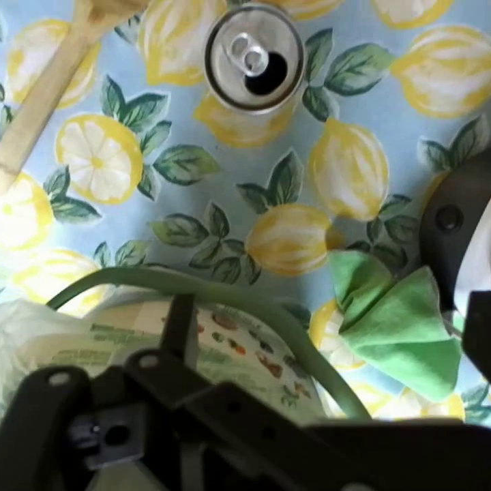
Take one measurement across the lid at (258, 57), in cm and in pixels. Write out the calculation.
Actual span ≈ 5.2 cm
Edges: (204, 57), (303, 57)
Span in the image = 303 - 204 = 99 px
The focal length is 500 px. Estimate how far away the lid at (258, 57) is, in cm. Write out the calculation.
Depth = focal length * actual span / span in the image = 500 * 5.2 / 99 = 26.3 cm
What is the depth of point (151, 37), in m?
0.403
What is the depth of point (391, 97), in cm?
41.4
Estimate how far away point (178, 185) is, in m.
0.445
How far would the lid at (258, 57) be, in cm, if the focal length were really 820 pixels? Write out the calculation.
Depth = focal length * actual span / span in the image = 820 * 5.2 / 99 = 43.1 cm
